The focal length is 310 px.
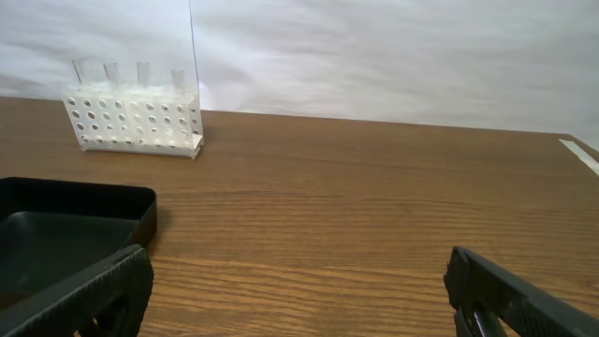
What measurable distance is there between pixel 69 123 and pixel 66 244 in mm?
329

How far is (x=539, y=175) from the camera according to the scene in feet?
1.60

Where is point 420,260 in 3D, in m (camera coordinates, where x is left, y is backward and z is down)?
(-0.128, -0.323, 0.094)

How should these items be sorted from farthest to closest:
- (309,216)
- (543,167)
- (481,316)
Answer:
(543,167) > (309,216) > (481,316)

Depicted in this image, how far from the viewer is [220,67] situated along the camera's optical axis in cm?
57.5

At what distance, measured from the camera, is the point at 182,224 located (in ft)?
1.14

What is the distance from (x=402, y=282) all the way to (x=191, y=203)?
25.7cm

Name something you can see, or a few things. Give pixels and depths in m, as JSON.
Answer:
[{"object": "test tubes", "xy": [141, 72], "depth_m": 0.572}]

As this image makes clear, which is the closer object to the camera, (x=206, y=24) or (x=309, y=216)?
(x=309, y=216)

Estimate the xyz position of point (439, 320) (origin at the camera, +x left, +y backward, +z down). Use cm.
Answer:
(-12.3, -26.6, 13.1)

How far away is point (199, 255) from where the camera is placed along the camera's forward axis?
1.018ft

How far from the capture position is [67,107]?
0.43m

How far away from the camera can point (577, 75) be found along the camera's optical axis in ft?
1.85

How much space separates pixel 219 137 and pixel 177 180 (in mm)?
136

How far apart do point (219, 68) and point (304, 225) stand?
37.2cm

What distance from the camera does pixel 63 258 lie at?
29.1cm

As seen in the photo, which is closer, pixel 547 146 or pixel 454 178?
pixel 454 178

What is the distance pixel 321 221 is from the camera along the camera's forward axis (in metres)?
0.36
